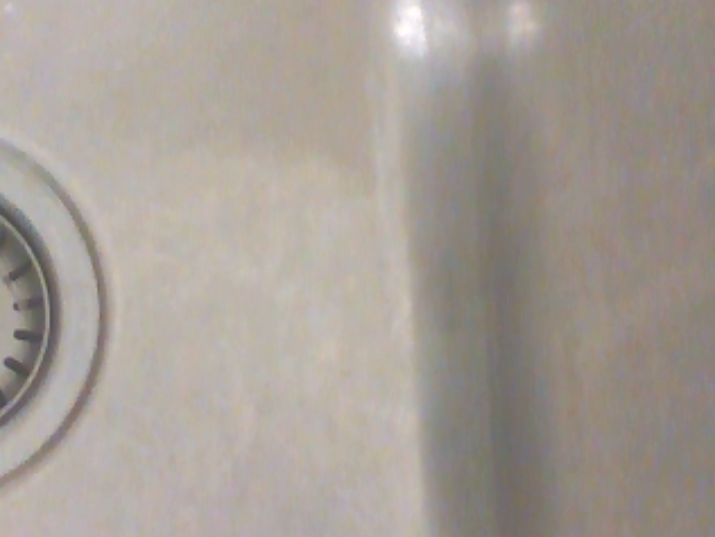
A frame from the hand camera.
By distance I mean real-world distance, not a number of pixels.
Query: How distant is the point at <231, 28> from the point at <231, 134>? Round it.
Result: Roughly 0.03 m.
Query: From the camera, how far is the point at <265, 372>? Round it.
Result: Roughly 0.42 m.
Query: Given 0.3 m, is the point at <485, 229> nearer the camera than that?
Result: No.
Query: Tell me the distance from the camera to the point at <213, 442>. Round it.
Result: Roughly 0.42 m.
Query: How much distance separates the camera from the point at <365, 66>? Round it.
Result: Roughly 0.42 m.
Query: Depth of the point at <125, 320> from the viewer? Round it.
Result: Roughly 0.41 m.
